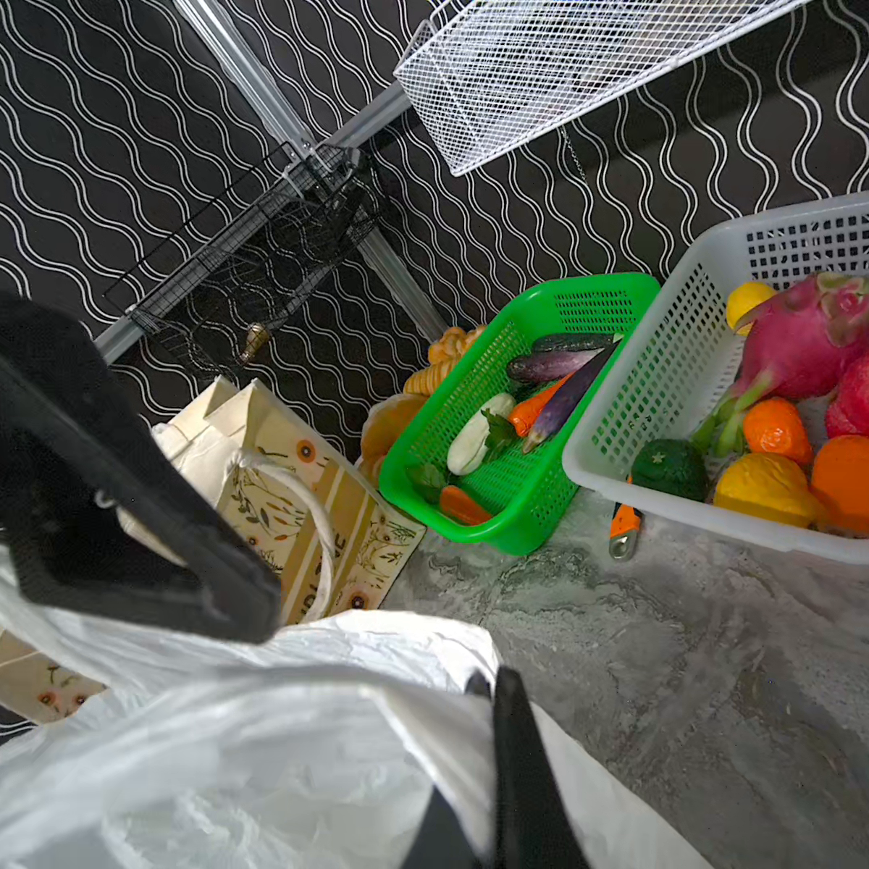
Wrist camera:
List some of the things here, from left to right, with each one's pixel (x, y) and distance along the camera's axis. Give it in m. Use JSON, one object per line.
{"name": "floral paper bag", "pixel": [374, 542], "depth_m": 0.629}
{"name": "white wire basket", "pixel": [486, 78], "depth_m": 0.422}
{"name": "green plastic basket", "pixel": [526, 497], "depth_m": 0.456}
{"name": "purple eggplant", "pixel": [543, 367], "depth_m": 0.682}
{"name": "purple eggplant", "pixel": [551, 420], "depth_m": 0.617}
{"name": "orange utility knife", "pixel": [626, 526], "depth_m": 0.474}
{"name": "orange fruit", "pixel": [775, 425], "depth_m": 0.392}

